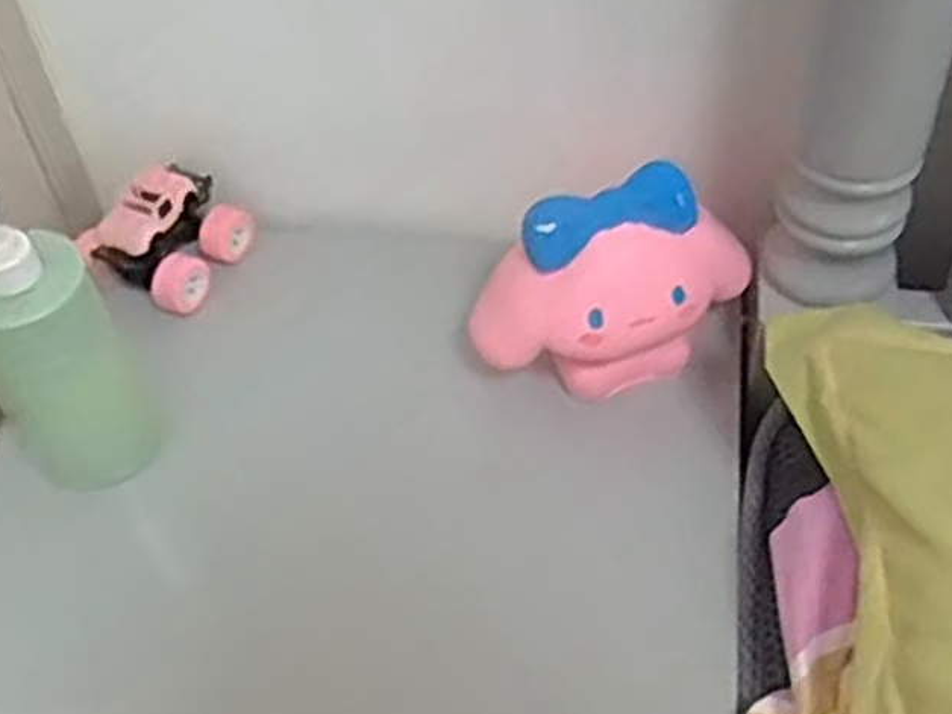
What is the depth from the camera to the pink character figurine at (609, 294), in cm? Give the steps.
Opposite edges: (668, 160), (500, 369)
Real size across the line of sight ≈ 16.0 cm
Size in the image = √((668 − 500)² + (369 − 160)²) = 268 px
Focal length ≈ 1180 px
Depth = focal length × real size / size in the image = 1180 × 16.0 / 268 = 70.4 cm
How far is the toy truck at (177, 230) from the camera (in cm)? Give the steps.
Opposite edges: (212, 179), (119, 278)
Real size across the line of sight ≈ 8.9 cm
Size in the image = √((212 − 119)² + (278 − 179)²) = 136 px
Depth = focal length × real size / size in the image = 1180 × 8.9 / 136 = 77.2 cm
